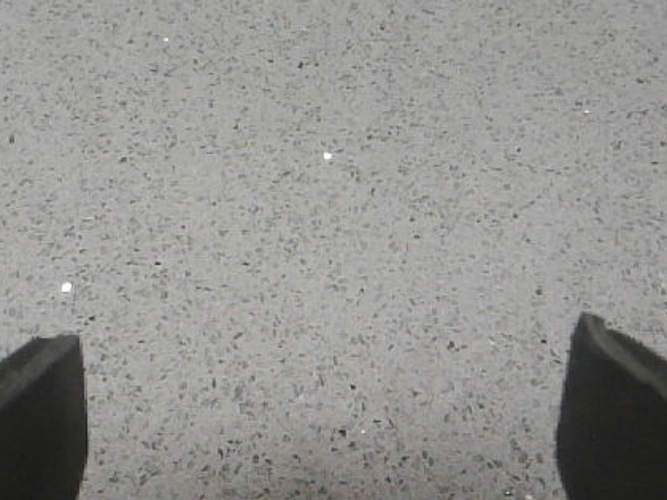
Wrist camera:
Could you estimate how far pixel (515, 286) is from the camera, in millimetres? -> 297 millimetres
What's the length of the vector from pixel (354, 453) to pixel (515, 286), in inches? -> 3.4 inches
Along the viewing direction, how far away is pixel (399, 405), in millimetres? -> 275 millimetres
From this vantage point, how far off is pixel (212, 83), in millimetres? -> 340 millimetres
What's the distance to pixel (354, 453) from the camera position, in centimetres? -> 26.8 centimetres
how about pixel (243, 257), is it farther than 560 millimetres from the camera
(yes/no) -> no
